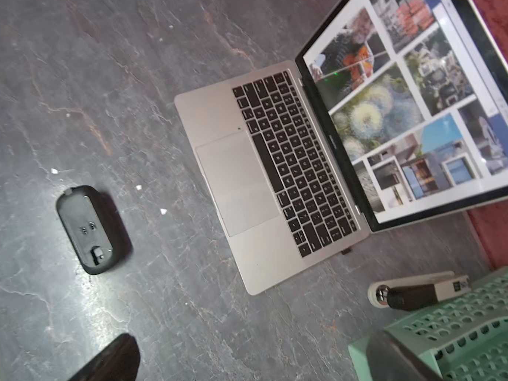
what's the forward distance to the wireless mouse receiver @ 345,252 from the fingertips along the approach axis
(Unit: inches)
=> Roughly 10.0 inches
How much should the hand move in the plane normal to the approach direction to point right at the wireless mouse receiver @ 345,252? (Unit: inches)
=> Right by 5.7 inches, then down by 5.7 inches
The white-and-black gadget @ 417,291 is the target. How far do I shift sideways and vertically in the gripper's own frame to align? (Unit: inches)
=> Right by 8.9 inches, then down by 6.3 inches
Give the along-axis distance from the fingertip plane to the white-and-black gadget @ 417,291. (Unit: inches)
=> Roughly 7.6 inches
